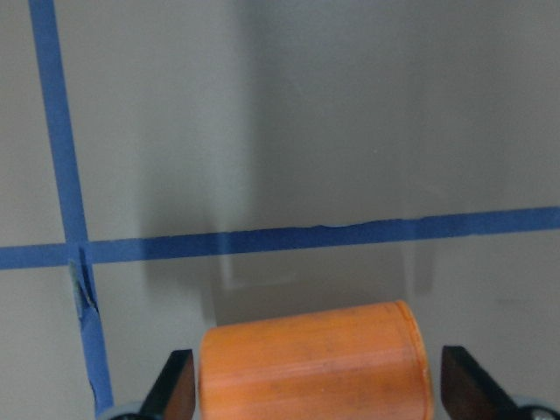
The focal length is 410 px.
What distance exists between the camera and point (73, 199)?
0.573ft

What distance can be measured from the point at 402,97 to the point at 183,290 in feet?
0.411

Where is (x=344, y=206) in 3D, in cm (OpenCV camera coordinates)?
(2.7, -0.2, 17.5)

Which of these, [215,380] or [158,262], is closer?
[215,380]

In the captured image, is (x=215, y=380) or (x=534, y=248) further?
(x=534, y=248)

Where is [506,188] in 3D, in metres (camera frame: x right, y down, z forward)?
(0.096, -0.010, 0.173)

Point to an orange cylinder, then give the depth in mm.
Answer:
(315, 368), 144 mm

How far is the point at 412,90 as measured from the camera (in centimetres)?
16.7

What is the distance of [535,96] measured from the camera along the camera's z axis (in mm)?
167

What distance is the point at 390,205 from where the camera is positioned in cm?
17.5

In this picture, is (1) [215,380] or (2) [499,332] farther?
(2) [499,332]

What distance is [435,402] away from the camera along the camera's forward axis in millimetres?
190

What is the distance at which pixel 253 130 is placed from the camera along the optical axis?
0.558ft

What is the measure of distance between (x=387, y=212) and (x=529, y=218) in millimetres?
62

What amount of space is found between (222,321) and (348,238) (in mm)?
68

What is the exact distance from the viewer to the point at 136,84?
0.167 metres

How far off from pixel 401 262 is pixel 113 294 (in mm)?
129

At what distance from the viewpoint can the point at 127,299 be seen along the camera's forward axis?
182mm
